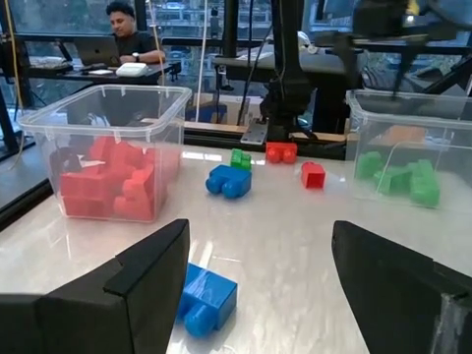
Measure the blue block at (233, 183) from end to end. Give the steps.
Real size ~ 7.2 cm
Endpoints: (208, 177), (250, 187)
Apparent size = sqrt((250 - 208)**2 + (187 - 177)**2) = 43 px
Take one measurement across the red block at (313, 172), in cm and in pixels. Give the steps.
Real size ~ 4.7 cm
Endpoints: (313, 162), (313, 188)
Apparent size = 188 - 162 = 26 px
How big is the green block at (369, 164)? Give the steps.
Real size ~ 4.4 cm
Endpoints: (369, 152), (369, 178)
Apparent size = 178 - 152 = 26 px
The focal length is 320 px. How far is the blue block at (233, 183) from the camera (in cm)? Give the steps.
Distance = focal length * real size / apparent size = 320 * 7.2 / 43 = 53.6 cm
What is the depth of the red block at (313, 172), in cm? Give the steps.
Distance = focal length * real size / apparent size = 320 * 4.7 / 26 = 57.8 cm
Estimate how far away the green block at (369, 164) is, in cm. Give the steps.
Distance = focal length * real size / apparent size = 320 * 4.4 / 26 = 54.2 cm
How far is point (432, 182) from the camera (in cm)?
49.6
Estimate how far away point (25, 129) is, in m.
0.387
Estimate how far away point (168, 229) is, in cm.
9.6
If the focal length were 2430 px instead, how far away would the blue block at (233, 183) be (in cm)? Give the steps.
Distance = focal length * real size / apparent size = 2430 * 7.2 / 43 = 406.9 cm
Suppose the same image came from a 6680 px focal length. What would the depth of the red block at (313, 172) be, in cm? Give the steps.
Distance = focal length * real size / apparent size = 6680 * 4.7 / 26 = 1207.5 cm
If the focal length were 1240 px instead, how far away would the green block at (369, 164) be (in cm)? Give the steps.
Distance = focal length * real size / apparent size = 1240 * 4.4 / 26 = 209.8 cm
